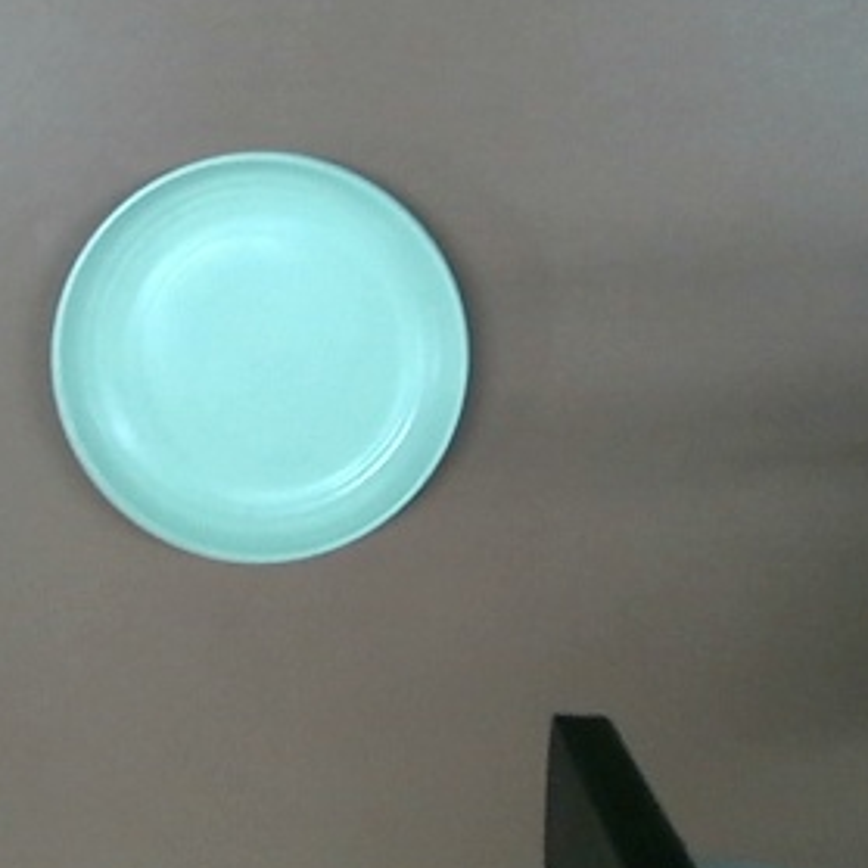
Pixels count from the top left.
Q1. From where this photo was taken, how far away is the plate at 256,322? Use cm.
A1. 59.8 cm

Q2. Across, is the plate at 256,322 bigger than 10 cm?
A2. yes

